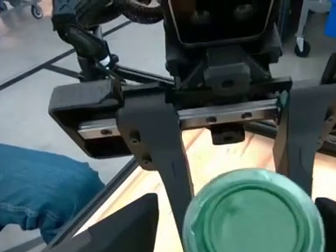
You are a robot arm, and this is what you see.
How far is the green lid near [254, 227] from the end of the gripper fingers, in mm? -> Around 23 millimetres to the green lid near [254, 227].
